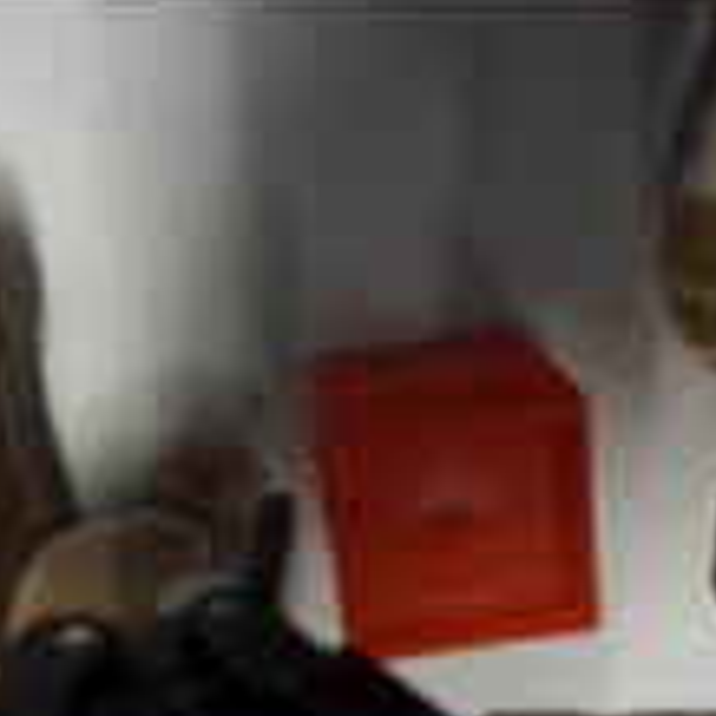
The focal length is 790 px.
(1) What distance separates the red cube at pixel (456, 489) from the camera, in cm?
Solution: 16.5 centimeters.
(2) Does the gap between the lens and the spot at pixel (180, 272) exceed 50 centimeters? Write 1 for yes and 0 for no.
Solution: 0
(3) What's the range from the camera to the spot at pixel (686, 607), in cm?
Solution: 23.1 centimeters.
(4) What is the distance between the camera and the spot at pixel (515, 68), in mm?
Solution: 189 millimeters.
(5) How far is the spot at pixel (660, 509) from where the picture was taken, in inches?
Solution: 8.7 inches.
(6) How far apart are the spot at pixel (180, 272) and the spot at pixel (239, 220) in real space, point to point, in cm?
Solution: 2.0 centimeters.
